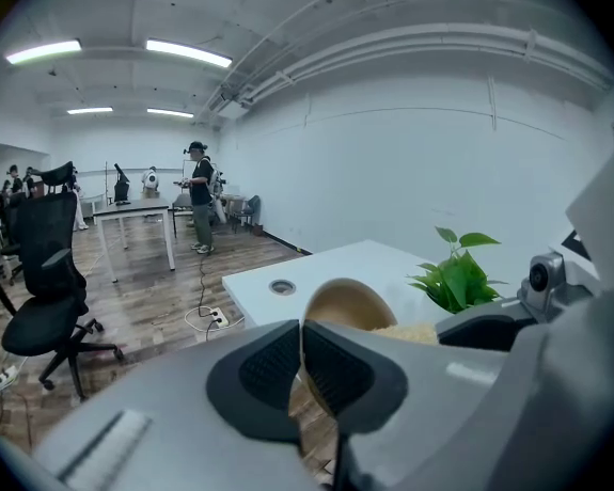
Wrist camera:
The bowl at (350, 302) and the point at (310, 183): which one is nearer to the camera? the bowl at (350, 302)
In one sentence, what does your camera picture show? It shows a gripper near a tan, rounded object and a green plant by a white table, in a bright room with a person standing in the background.
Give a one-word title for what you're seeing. Workspace
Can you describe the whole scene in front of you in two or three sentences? I'm in a white-walled room with a wood-look floor, strip lights on the ceiling and pipes running along the top of the wall. My dark gripper is in front of a tan, rounded object, with a leafy green plant and a white tabletop just beyond. Further back there's a black office chair, another table and a person standing in a dark top and a cap.
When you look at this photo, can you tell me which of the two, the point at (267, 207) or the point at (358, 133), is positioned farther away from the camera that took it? the point at (267, 207)
